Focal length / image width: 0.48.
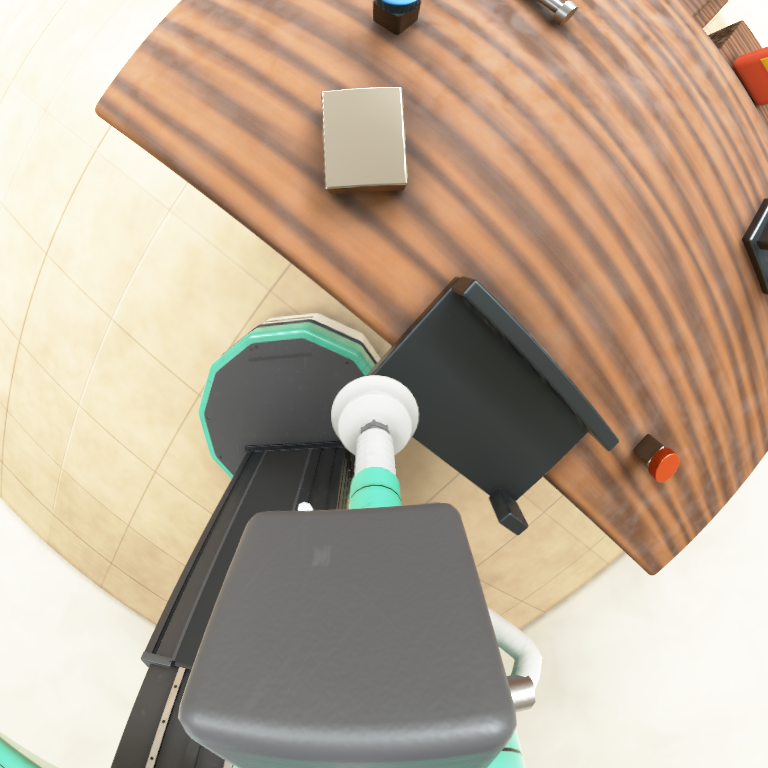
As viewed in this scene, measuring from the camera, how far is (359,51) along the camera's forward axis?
0.243m

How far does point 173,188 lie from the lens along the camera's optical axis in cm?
94.0

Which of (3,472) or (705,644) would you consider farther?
(3,472)

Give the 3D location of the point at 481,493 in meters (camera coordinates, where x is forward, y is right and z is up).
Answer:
(1.349, 0.373, -0.419)

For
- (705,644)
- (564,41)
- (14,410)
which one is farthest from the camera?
(14,410)

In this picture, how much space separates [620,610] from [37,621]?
3.111m

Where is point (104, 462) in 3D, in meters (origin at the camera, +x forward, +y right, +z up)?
(1.282, -1.222, -0.343)

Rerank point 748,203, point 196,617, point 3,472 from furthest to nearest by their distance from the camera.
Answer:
point 3,472, point 196,617, point 748,203

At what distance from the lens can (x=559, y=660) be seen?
4.546ft

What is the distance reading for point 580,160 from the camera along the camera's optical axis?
0.280 metres

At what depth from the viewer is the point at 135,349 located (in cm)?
111.9

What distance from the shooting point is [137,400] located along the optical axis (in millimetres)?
1186

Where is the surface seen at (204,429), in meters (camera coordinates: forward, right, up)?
(0.957, -0.504, -0.128)

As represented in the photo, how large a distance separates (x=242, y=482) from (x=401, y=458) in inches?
24.04

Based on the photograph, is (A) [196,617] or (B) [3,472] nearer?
(A) [196,617]

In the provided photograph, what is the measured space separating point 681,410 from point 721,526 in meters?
1.550

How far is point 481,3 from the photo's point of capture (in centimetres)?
21.9

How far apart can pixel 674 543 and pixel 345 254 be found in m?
0.689

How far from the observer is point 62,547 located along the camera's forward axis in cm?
150.2

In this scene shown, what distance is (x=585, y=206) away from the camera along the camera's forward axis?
296 millimetres

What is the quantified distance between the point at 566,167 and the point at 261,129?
28.5 centimetres

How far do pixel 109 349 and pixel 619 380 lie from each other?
1491 mm

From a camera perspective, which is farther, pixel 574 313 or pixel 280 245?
pixel 574 313
